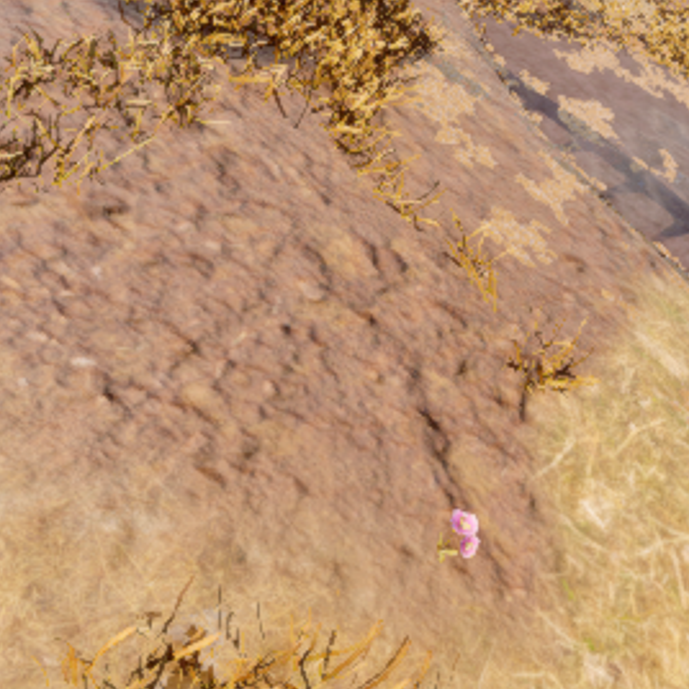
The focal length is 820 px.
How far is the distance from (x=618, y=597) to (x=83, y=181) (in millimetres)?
4587

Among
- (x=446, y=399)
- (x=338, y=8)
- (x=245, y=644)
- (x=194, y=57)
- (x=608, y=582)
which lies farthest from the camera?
(x=338, y=8)

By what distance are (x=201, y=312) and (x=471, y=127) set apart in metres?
4.70

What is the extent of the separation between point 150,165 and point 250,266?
1.13m

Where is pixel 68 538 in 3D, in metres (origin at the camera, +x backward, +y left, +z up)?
(-4.49, 1.25, -0.89)

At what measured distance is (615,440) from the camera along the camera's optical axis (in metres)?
6.42

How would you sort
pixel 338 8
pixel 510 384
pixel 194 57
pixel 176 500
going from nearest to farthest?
pixel 176 500 → pixel 510 384 → pixel 194 57 → pixel 338 8

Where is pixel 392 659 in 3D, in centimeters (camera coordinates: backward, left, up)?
(-422, -27, -149)

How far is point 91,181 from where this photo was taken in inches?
241

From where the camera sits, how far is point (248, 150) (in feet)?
23.3

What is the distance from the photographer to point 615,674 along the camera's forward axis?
4.99 meters

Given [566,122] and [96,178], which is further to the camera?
[566,122]

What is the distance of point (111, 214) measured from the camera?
19.7ft

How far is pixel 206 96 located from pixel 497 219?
2.88 m

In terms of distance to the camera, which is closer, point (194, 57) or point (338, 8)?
point (194, 57)

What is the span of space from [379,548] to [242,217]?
9.16ft

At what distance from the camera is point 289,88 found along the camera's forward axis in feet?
26.3

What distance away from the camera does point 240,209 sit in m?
6.55

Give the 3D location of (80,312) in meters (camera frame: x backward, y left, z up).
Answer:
(-5.47, 1.52, 0.24)

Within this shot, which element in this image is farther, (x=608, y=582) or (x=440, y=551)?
(x=608, y=582)

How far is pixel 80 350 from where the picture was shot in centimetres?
528

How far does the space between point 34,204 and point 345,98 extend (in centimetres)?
327

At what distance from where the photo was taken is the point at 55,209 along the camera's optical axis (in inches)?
230
